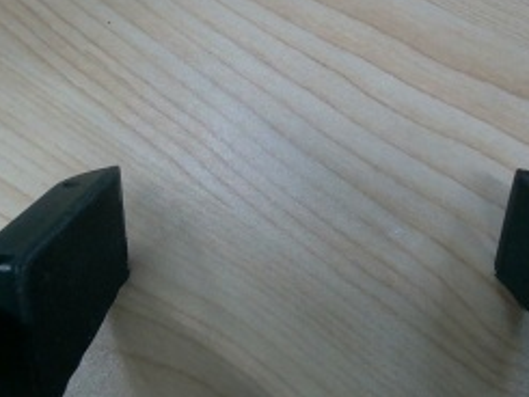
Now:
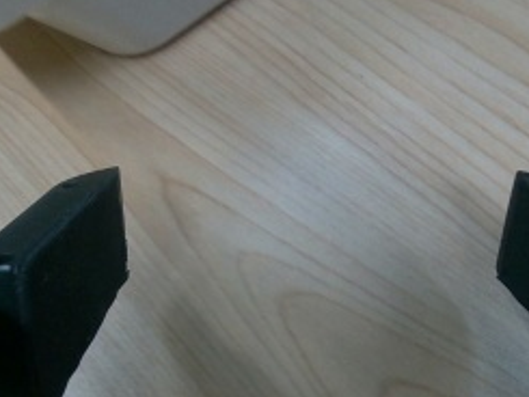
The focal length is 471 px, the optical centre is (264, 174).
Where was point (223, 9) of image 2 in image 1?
out of view
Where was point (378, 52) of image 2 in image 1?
out of view
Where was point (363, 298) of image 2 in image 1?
hidden
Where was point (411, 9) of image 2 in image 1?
out of view
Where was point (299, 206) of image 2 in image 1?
[12, 166]
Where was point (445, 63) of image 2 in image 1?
[203, 2]
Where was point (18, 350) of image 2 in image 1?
on the gripper
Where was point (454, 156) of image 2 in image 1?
[193, 98]
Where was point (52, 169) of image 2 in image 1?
out of view
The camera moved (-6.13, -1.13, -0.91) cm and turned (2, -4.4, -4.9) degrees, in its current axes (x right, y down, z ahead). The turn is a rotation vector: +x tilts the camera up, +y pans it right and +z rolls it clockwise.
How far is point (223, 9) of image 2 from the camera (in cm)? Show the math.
Match in image 1: out of view, so can't triangulate
Estimated depth ≈ 16.5 cm
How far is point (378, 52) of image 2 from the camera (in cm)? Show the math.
Match in image 1: out of view, so can't triangulate
Estimated depth ≈ 15.3 cm
